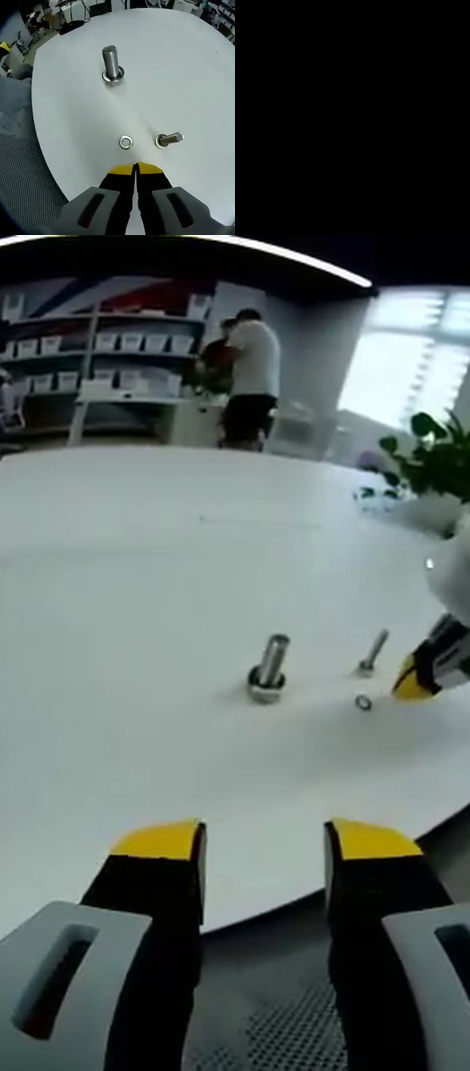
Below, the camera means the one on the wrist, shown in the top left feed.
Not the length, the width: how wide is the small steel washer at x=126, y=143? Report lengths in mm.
About 19 mm.
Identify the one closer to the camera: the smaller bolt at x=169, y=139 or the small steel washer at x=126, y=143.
The smaller bolt.
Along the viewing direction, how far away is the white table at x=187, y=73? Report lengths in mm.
About 181 mm.
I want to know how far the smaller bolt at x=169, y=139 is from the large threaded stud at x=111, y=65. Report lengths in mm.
About 119 mm.
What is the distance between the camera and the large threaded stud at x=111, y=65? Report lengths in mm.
About 128 mm.
